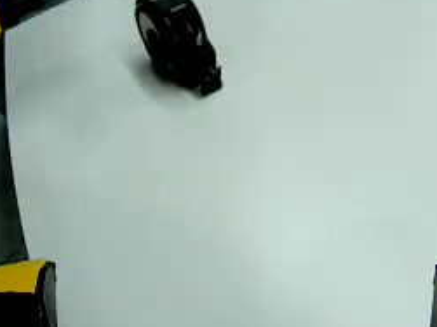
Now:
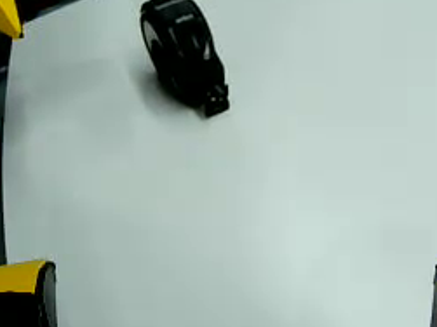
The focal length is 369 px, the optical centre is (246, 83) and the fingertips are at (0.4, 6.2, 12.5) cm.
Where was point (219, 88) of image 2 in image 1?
[213, 70]
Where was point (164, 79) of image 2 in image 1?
[159, 66]
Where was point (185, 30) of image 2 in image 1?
[180, 18]
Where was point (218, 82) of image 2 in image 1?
[211, 65]
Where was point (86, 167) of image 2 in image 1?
[85, 155]
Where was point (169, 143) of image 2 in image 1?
[164, 128]
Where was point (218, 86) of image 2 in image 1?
[211, 68]
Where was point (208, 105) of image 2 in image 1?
[203, 85]
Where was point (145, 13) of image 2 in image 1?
[140, 5]
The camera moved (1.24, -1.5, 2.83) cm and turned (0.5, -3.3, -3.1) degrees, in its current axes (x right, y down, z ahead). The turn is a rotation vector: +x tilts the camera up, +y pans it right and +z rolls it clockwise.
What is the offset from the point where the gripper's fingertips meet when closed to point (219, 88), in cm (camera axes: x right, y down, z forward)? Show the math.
Match in image 1: (213, 70)
Lens distortion: small
Corrected for the turn = (213, 70) rotated by (-0.5, 3.3, 3.1) degrees = (235, 72)
Disparity in x = 235 - 219 = 16 px
Pixels from centre = 235 - 246 = -11 px
Depth = (focal length * move right - pixels from centre * move ahead) / disparity = (369 * 1.24 - (-11) * 2.83) / 16 = (457.56 - (-31.13)) / 16 = 488.69 / 16 = 30.5 cm
Right of the camera = (x - centre x) * depth / focal length = (219 - 246) * 30.5 / 369 = -2.2 cm
Down from the camera = (y - centre y) * depth / focal length = (88 - 83) * 30.5 / 369 = 0.4 cm
From the fingertips = (right, down, depth) - fingertips = (-2.2, 0.4, 30.5) - (0.4, 6.2, 12.5) = (-2.6, -5.8, 18.0) cm
Is that point where the fingertips would close? no
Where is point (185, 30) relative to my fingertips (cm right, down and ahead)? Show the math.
Match in image 1: (180, 18)
Lens distortion: small
Corrected for the turn = (180, 18) rotated by (-0.5, 3.3, 3.1) degrees = (205, 19)
Disparity in x = 205 - 185 = 20 px
Pixels from centre = 205 - 246 = -41 px
Depth = (focal length * move right - pixels from centre * move ahead) / disparity = (369 * 1.24 - (-41) * 2.83) / 20 = (457.56 - (-116.03)) / 20 = 573.59 / 20 = 28.7 cm
Right of the camera = (x - centre x) * depth / focal length = (185 - 246) * 28.7 / 369 = -4.7 cm
Down from the camera = (y - centre y) * depth / focal length = (30 - 83) * 28.7 / 369 = -4.1 cm
From the fingertips = (right, down, depth) - fingertips = (-4.7, -4.1, 28.7) - (0.4, 6.2, 12.5) = (-5.1, -10.3, 16.2) cm
Is that point where the fingertips would close? no
